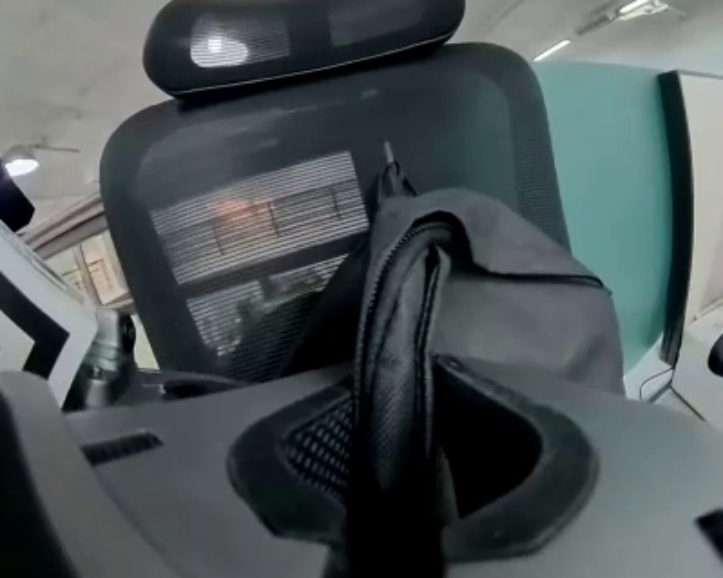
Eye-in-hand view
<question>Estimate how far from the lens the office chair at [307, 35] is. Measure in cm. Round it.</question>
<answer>Roughly 23cm.</answer>
